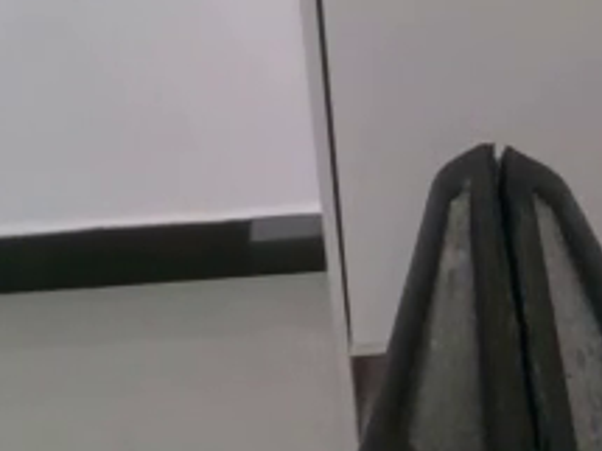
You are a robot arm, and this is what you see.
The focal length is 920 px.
Which lies at the greater depth: point <522, 133> or point <91, 15>?
a. point <522, 133>
b. point <91, 15>
b
Please estimate how far point <91, 15> lies from point <522, 133>.
a. 29.4 cm
b. 104.4 cm
c. 68.4 cm
d. 44.8 cm
d
Point <46, 172> to point <144, 7>, how far?
a. 21.3 cm
b. 45.2 cm
a
Tell me which of point <144, 7> and point <74, 275> sits nearer to the lens.
a. point <74, 275>
b. point <144, 7>
b
what is distance of point <85, 441> to the camera
a. 193.2 cm
b. 421.3 cm
c. 88.6 cm
d. 40.6 cm
c
Can you tell how far point <46, 172> is from the camera?
a. 44.6 cm
b. 209.4 cm
c. 96.6 cm
d. 20.6 cm
c
